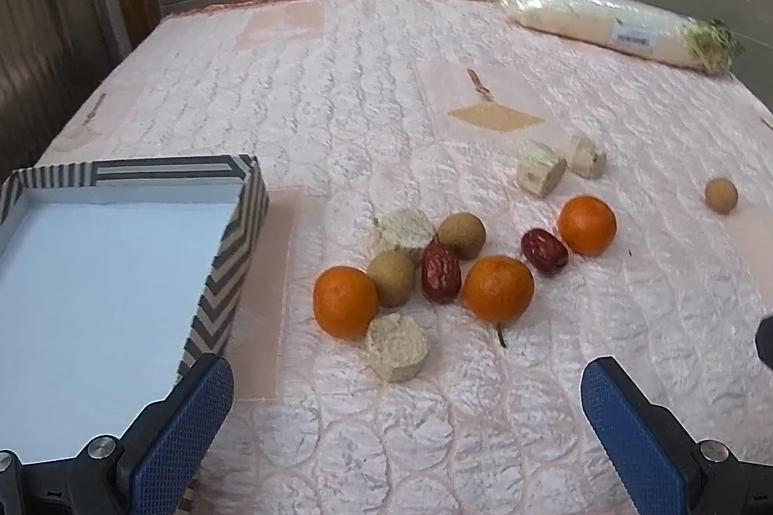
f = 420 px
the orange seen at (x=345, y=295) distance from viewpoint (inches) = 7
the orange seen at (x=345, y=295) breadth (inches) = 1
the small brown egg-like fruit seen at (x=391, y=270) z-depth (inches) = 8
